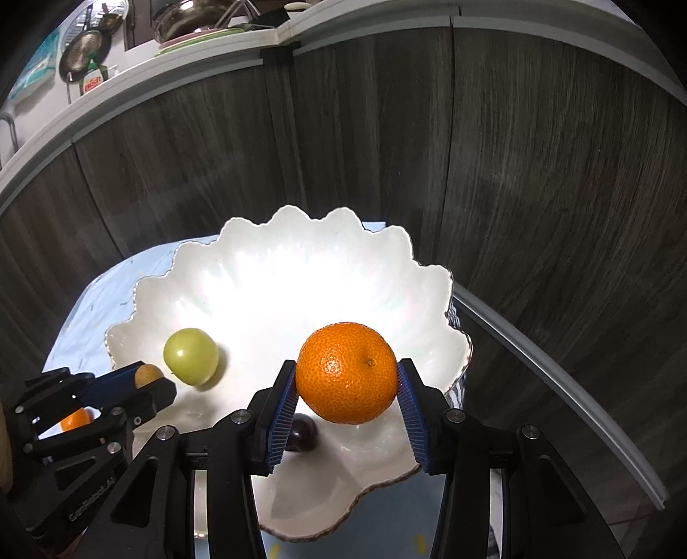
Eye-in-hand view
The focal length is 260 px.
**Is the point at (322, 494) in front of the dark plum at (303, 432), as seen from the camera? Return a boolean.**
True

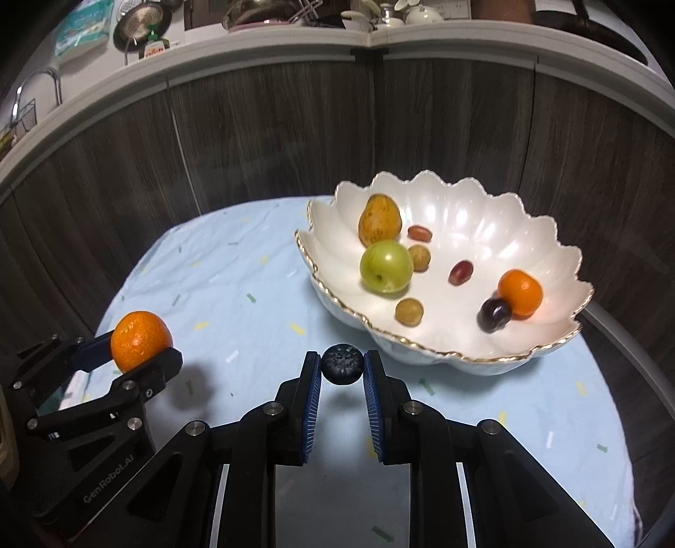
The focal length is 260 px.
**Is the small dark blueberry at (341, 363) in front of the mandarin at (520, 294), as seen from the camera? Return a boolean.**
True

